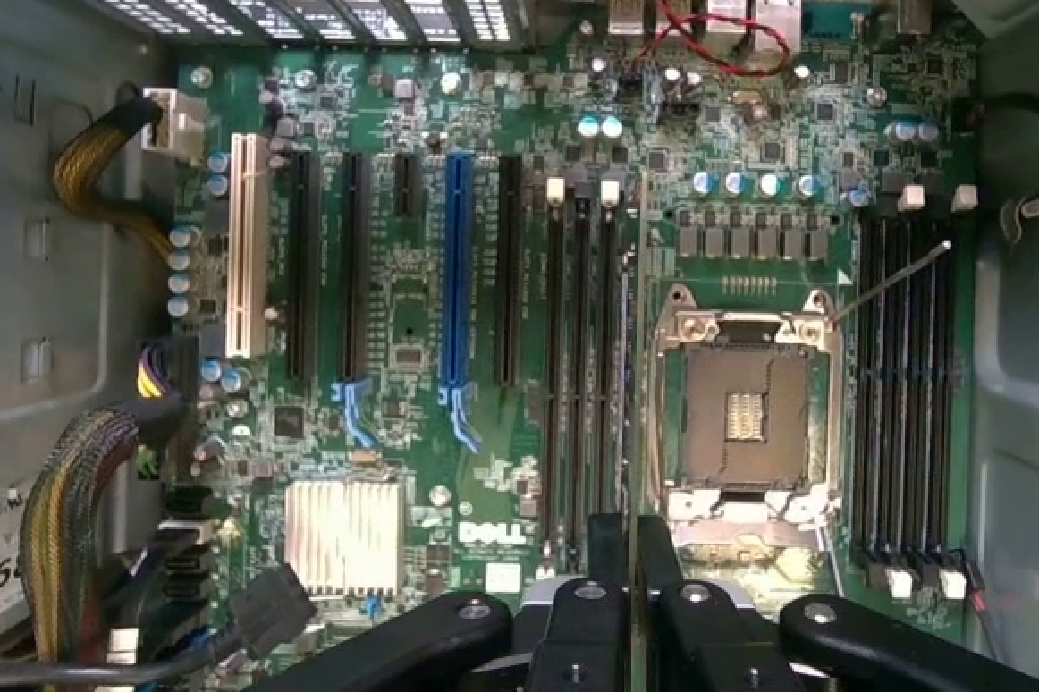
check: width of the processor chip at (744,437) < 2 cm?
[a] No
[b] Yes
[a] No
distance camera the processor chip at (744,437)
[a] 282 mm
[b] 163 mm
[a] 282 mm
